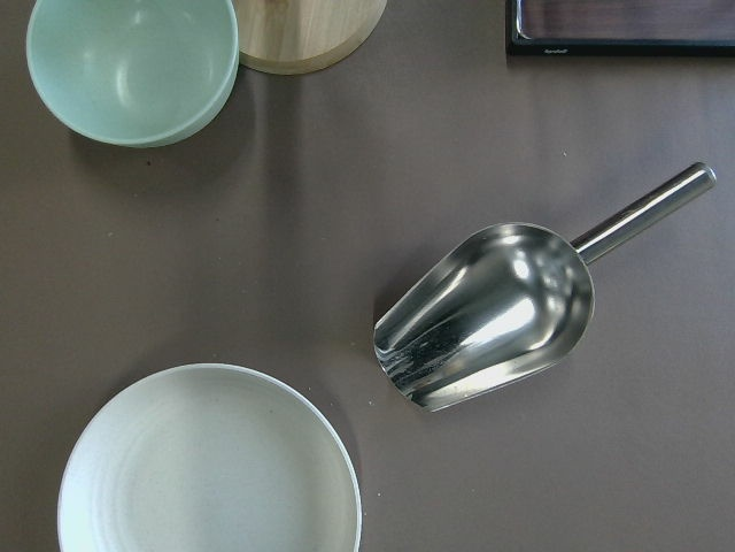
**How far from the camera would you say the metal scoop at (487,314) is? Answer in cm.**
36 cm

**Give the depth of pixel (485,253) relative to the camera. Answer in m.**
0.35 m

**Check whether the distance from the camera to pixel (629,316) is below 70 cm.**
Yes

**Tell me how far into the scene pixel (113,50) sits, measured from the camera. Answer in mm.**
377 mm

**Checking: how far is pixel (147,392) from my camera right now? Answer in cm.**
36 cm

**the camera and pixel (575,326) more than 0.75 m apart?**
No

